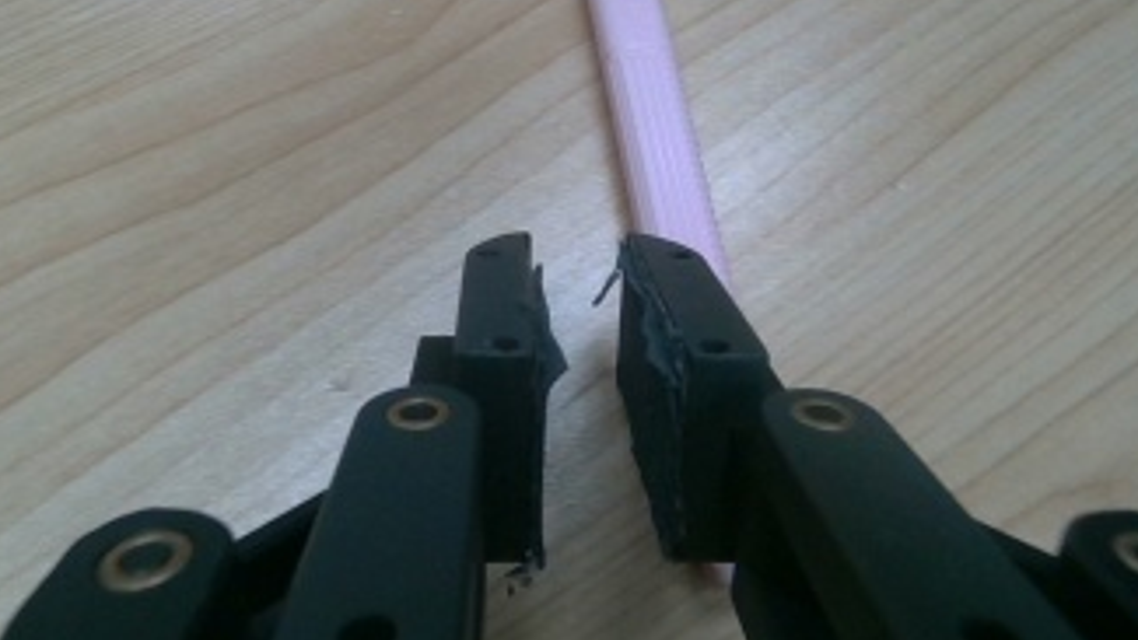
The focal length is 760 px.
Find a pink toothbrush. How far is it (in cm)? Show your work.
Location: (660, 162)
Edges: (611, 99), (682, 81)
Span in pixels = sqrt((682 - 611)**2 + (99 - 81)**2) = 73 px
Real span ~ 1.3 cm
Depth = focal length * real span / span in pixels = 760 * 1.3 / 73 = 13.5 cm
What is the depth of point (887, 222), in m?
0.13
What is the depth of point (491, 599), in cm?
10.4
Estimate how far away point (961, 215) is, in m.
0.13
